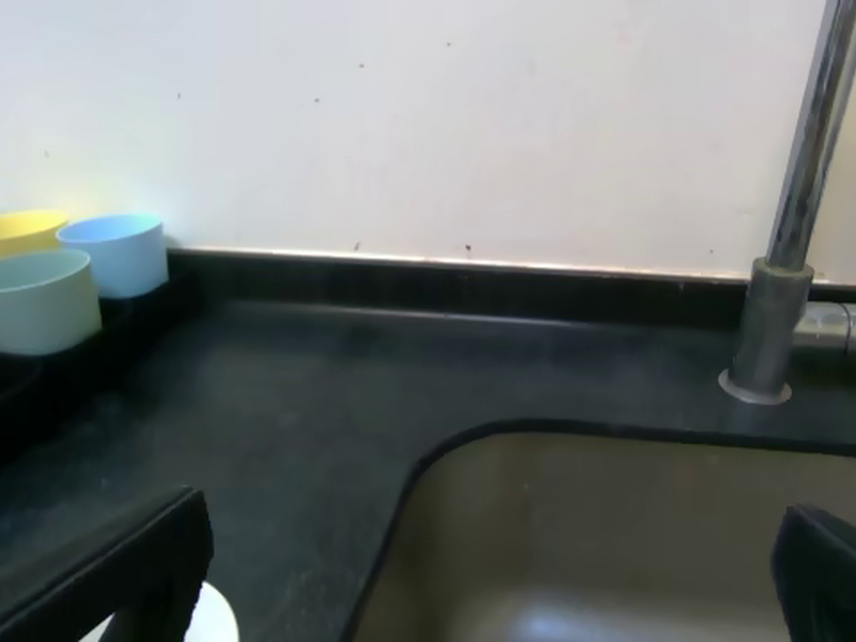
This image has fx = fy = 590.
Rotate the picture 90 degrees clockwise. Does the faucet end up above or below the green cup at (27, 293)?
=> below
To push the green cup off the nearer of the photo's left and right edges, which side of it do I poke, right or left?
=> right
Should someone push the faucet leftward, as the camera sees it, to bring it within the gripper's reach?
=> yes
